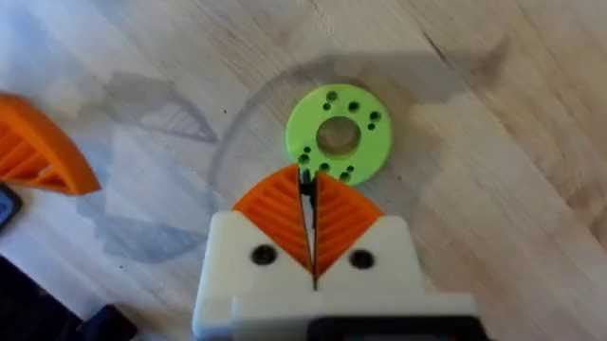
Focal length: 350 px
Input: What's the camera's distance to the surface at (x=530, y=228)? No need to be exact.
Output: 32 centimetres
Input: Tell me the distance between the camera and the surface at (x=122, y=20). No need to be exact.
Output: 29 centimetres
Input: What's the camera depth reading for the surface at (x=335, y=250)? No need to be exact.
Output: 15 centimetres
